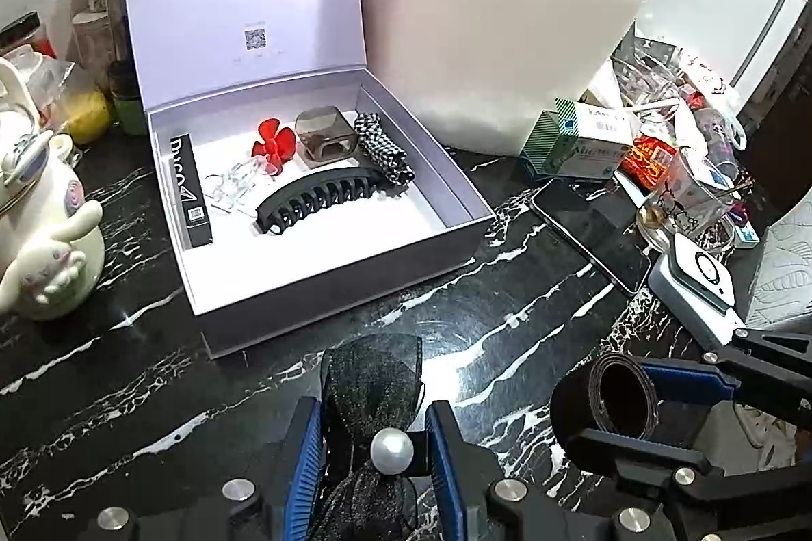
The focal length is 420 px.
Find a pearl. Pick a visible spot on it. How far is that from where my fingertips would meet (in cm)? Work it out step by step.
Where the fingertips would meet: pixel (369, 411), depth ≈ 13.1 cm
Pearl: pixel (392, 449), depth ≈ 9.4 cm
Forward = object depth − fingertip depth = 9.4 − 13.1 = -3.7 cm
Right of the fingertips ≈ 0.5 cm
Down from the fingertips ≈ 0.0 cm
Straight-line distance = √(forward² + right² + down²) = √((-3.7)² + 0.5² + 0.0²) = 3.7 cm
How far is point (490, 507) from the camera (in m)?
0.076
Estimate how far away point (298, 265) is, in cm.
31.8
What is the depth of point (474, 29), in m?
0.316
